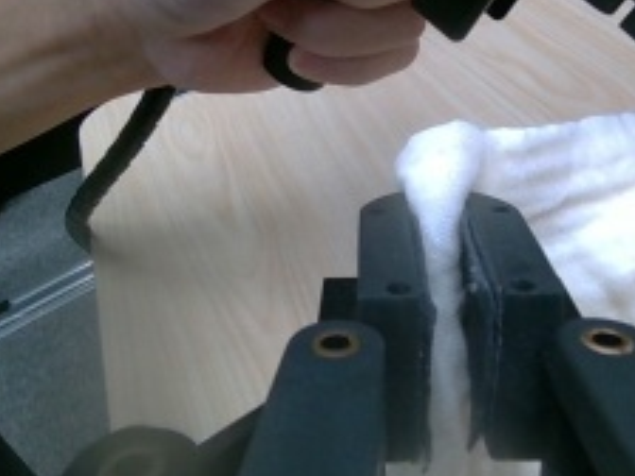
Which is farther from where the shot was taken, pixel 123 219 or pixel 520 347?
pixel 123 219

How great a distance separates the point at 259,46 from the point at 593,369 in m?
0.165

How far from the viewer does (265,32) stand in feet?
0.647

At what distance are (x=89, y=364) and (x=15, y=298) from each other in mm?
319

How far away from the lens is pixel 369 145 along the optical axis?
315mm

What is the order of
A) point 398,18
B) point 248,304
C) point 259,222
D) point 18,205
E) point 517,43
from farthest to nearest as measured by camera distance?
point 18,205, point 517,43, point 259,222, point 248,304, point 398,18

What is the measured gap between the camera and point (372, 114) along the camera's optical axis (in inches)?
13.04

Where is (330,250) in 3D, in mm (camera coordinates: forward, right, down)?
(275, 6, 5)

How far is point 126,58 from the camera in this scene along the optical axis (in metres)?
0.202

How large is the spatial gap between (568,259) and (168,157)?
11.45 inches

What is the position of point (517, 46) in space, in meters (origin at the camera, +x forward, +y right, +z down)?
(0.331, 0.112, -0.107)

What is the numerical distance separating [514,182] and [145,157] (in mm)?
289

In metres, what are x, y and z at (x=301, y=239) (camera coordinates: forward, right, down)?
(0.285, -0.006, 0.000)

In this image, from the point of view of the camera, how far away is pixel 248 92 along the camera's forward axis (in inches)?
8.45

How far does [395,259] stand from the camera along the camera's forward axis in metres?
0.085

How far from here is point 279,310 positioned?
262 mm

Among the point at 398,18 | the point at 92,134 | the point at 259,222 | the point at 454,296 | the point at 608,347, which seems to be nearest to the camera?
the point at 608,347

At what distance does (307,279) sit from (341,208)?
0.138ft

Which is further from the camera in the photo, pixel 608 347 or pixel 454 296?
pixel 454 296

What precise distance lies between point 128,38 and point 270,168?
0.140m

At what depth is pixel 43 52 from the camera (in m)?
0.202

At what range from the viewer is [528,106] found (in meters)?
0.295

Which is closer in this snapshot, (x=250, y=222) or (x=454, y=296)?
(x=454, y=296)
